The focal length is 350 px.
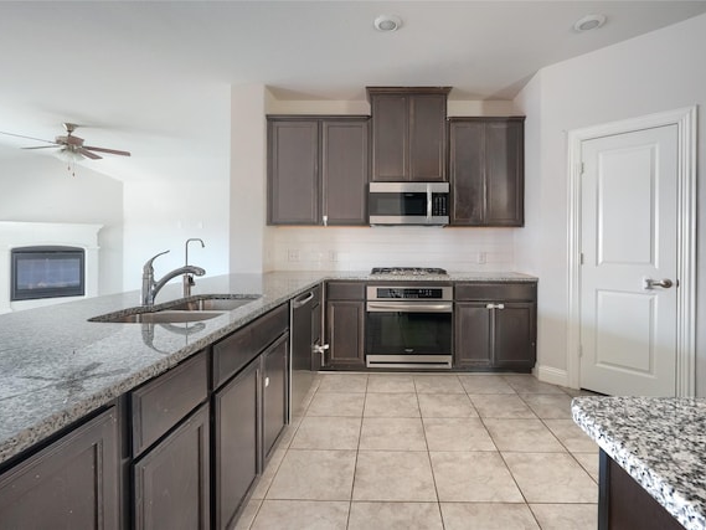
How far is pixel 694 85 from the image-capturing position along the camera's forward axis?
92.7 inches

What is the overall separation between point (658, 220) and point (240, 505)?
3.09 metres

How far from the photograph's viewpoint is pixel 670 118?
2.43 metres

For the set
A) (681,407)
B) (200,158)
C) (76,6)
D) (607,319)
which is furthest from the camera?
(200,158)

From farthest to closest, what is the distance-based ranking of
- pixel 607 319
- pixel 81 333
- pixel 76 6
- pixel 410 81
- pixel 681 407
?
pixel 410 81, pixel 607 319, pixel 76 6, pixel 81 333, pixel 681 407

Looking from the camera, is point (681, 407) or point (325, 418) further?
point (325, 418)

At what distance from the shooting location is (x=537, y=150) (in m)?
3.09

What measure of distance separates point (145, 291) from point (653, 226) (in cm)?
326

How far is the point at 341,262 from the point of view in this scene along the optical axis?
3774 millimetres

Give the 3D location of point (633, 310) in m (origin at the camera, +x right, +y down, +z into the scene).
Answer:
(2.06, 0.34, 2.59)

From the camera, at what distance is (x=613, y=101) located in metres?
2.66

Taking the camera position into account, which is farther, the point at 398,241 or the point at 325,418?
the point at 398,241

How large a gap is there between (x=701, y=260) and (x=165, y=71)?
433 cm

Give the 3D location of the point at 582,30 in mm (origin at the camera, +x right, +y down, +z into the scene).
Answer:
(1617, -1653, 2488)

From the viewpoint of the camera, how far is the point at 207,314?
1.72 m

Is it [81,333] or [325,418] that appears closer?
[81,333]

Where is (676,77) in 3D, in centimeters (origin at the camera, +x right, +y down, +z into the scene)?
(222, -128, 242)

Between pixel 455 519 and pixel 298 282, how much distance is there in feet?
5.61

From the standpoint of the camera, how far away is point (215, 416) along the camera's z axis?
119 cm

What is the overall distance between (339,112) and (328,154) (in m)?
0.62

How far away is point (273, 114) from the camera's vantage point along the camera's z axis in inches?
133

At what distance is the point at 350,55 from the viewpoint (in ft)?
9.16

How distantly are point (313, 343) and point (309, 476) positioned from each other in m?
1.10
